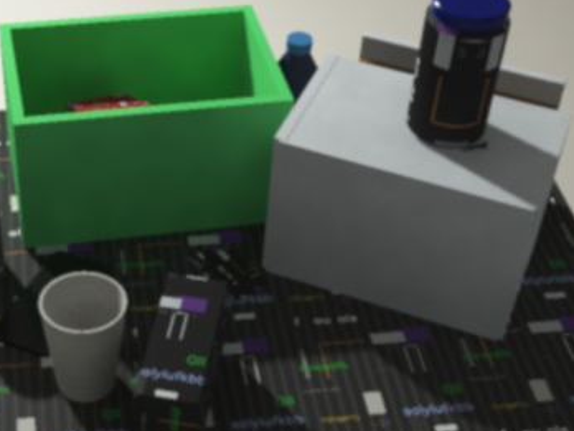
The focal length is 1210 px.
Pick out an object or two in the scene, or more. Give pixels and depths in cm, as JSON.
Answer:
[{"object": "cup", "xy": [84, 350], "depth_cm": 112.3}]

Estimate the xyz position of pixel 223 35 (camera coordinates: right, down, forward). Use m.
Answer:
(-0.077, -0.215, 1.462)

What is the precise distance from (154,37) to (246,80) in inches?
4.83

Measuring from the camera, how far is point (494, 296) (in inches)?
49.78

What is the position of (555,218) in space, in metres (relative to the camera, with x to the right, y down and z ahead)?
(0.316, 0.005, 1.466)

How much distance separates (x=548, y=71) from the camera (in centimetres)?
288.7

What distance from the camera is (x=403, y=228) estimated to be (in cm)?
125.2

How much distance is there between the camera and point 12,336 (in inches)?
48.47

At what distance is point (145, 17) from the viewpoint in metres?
1.421

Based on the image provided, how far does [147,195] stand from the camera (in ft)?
4.414

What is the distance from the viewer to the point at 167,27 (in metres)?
1.434

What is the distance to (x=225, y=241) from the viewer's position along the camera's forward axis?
4.539 ft
